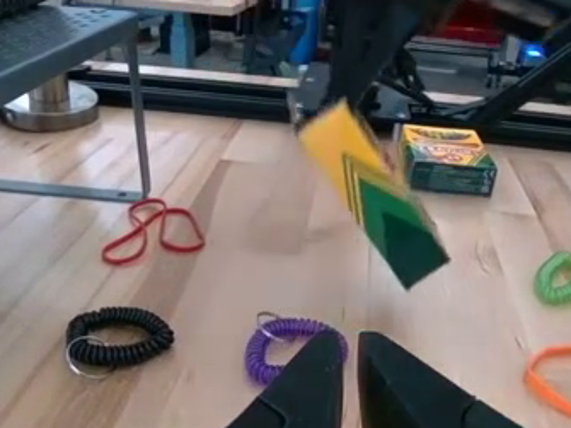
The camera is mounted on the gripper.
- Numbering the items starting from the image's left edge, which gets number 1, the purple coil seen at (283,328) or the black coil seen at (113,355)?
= the black coil
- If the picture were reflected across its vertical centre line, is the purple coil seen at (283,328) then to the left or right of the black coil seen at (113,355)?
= left
